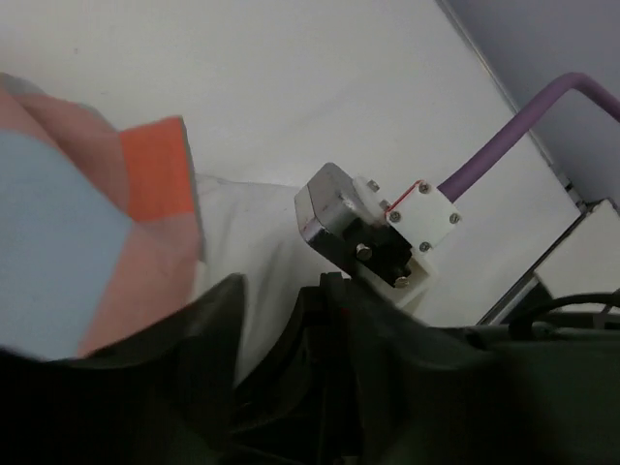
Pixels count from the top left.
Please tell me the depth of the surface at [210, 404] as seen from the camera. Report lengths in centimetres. 10cm
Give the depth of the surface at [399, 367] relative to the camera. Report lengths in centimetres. 6cm
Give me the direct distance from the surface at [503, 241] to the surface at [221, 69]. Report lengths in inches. 16in
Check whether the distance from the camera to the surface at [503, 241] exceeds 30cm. yes
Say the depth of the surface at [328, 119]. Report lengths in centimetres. 45cm
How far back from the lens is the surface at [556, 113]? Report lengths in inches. 22in
